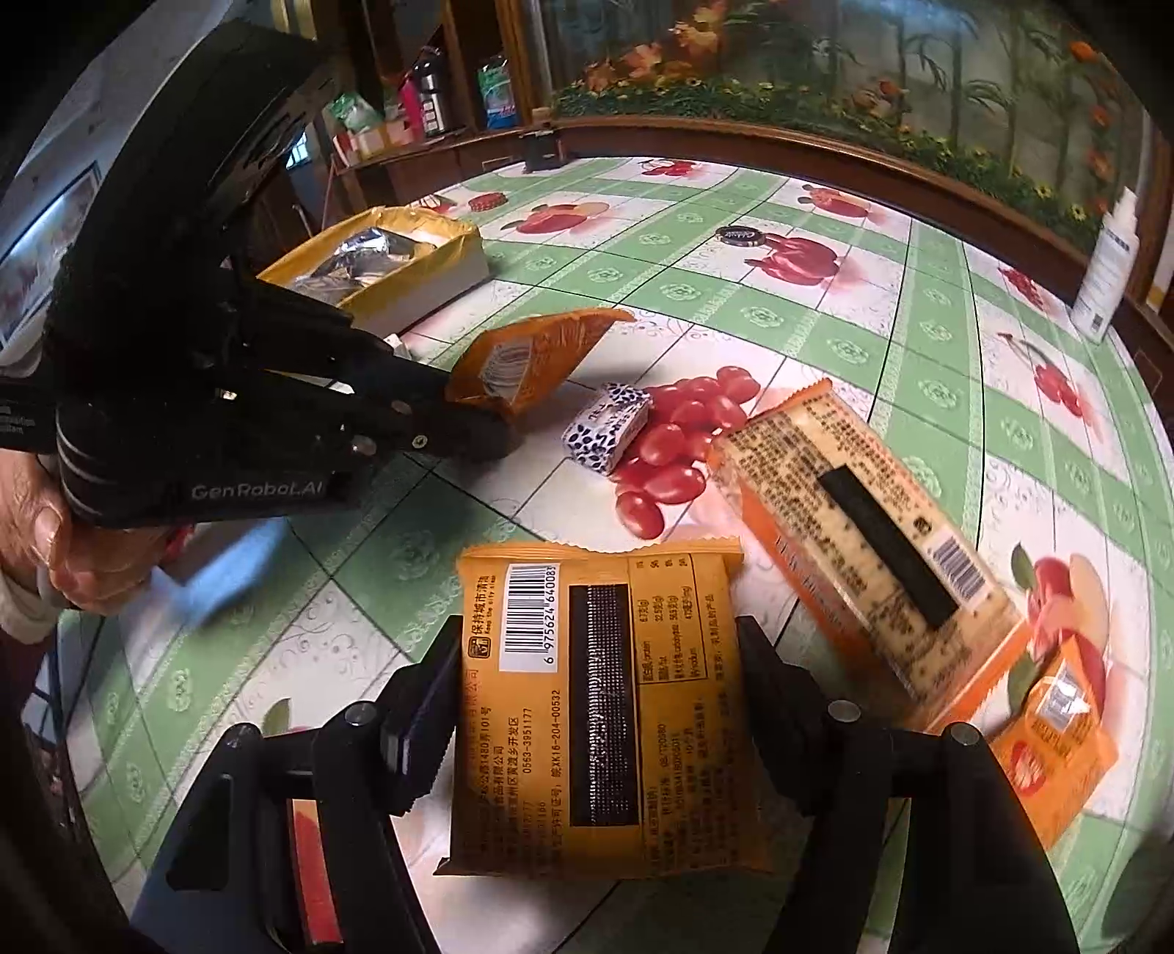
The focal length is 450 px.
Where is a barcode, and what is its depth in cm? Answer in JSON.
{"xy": [530, 619], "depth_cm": 10.7}
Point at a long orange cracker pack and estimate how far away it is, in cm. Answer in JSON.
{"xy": [866, 529], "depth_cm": 11.5}
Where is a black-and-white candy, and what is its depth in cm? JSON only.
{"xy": [608, 434], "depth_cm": 15.4}
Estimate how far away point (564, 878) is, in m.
0.070
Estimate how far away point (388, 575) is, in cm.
14.7
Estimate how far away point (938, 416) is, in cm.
16.4
